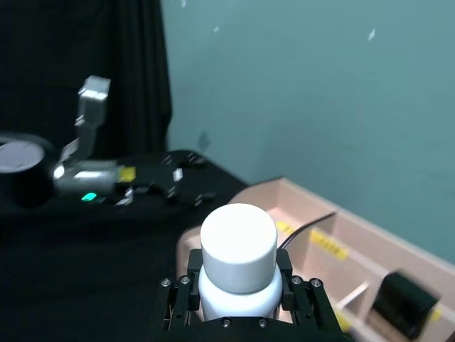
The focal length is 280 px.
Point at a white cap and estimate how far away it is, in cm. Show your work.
Position in the image: (239, 231)
Opposite edges: (238, 204), (238, 293)
Size in pixels = 293 - 204 = 89 px
Actual size: about 4.0 cm
Depth = focal length * actual size / size in pixels = 280 * 4.0 / 89 = 12.6 cm
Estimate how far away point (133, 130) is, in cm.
102.6
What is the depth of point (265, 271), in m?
0.12
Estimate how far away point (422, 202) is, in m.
0.42
